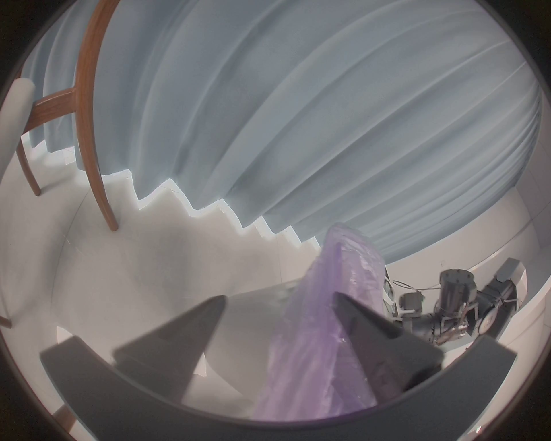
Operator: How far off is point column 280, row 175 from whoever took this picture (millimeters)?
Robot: Close to 435 millimeters.
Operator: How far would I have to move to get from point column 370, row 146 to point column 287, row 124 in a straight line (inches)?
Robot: Roughly 10.2 inches in a straight line.
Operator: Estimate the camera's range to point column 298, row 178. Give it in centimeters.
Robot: Around 40.9 centimeters.
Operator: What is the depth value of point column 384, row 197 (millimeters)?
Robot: Close to 538 millimeters.
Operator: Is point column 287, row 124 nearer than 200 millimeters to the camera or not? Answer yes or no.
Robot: no
